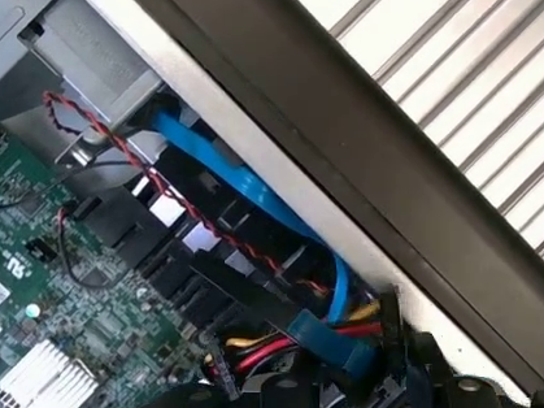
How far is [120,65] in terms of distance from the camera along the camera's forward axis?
231 mm

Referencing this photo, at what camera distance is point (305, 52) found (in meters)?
0.160

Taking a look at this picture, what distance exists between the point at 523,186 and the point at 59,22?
291mm

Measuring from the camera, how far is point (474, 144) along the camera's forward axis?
0.332 metres

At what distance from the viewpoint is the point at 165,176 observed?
23.4 centimetres

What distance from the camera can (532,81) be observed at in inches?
12.80

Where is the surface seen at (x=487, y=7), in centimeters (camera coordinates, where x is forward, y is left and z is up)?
(32.2, -14.2, 13.0)

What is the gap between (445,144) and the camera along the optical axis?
333mm

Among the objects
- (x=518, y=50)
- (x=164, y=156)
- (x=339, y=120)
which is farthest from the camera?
(x=518, y=50)

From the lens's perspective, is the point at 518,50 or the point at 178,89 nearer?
the point at 178,89

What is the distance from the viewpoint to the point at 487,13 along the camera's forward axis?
32.2 cm

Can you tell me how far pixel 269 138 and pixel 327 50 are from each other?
34 mm

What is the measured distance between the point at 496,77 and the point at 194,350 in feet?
0.871

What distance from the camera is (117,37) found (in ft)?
0.755

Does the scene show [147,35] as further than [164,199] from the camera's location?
No

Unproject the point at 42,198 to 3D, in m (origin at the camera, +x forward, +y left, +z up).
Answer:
(0.322, 0.137, 0.004)

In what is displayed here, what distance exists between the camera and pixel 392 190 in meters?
0.162

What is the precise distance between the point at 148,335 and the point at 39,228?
0.093 meters

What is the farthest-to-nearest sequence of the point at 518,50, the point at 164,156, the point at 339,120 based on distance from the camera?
the point at 518,50 → the point at 164,156 → the point at 339,120

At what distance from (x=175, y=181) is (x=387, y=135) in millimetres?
108

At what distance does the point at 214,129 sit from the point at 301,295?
0.341ft

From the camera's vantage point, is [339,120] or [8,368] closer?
[339,120]

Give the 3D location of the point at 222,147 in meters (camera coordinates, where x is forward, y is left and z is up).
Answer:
(0.171, 0.016, 0.019)
